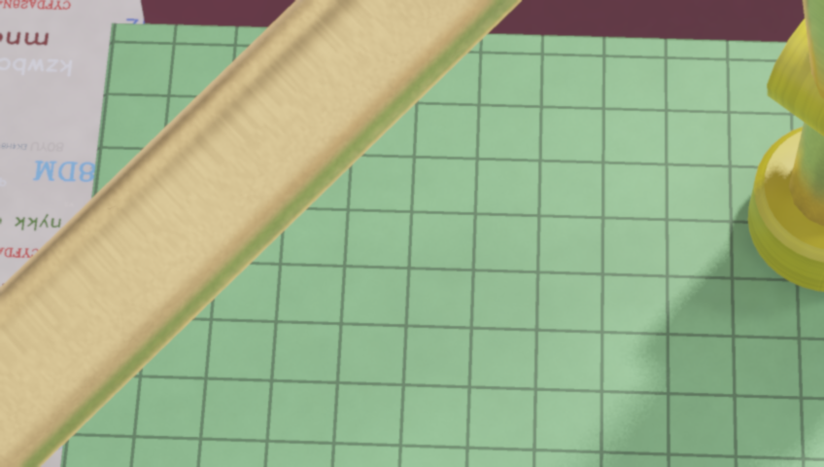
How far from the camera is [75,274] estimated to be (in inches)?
26.91

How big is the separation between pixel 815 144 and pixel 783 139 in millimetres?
69

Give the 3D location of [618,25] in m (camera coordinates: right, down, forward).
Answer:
(0.112, -0.113, 1.405)

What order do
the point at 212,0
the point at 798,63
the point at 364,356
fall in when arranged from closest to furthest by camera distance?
the point at 798,63, the point at 364,356, the point at 212,0

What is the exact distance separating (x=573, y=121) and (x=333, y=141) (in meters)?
0.524

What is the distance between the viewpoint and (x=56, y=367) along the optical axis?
68.2 centimetres

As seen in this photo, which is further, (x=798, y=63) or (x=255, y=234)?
(x=798, y=63)

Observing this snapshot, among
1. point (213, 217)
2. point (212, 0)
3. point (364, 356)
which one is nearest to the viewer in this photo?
point (213, 217)

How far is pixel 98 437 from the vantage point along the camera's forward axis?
3.696 ft

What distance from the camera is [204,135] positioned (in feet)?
2.245

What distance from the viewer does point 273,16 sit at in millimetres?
1411

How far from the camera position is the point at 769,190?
1142mm

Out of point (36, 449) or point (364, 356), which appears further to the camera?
point (364, 356)

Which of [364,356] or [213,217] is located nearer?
[213,217]

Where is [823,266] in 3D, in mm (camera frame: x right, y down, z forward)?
(180, 14, 1132)

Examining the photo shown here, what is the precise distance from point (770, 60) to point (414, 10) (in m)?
0.560

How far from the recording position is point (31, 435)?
27.04 inches

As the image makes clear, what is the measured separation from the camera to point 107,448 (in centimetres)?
112.4

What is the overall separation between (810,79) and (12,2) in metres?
1.160

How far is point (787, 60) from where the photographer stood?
1.053 m

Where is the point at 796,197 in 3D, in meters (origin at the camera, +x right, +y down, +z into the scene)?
(0.169, -0.016, 1.133)

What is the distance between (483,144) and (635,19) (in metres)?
0.234

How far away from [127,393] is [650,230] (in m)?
0.247
